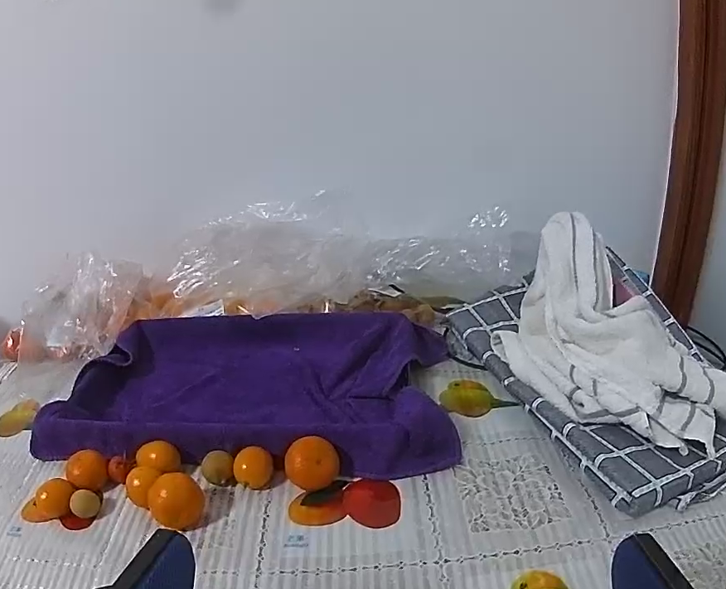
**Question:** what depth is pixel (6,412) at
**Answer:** 479 mm

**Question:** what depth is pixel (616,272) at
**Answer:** 523 mm

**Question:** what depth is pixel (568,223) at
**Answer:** 491 mm

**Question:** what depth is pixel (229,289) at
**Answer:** 616 mm

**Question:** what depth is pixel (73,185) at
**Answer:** 635 mm

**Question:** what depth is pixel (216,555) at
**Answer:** 310 mm

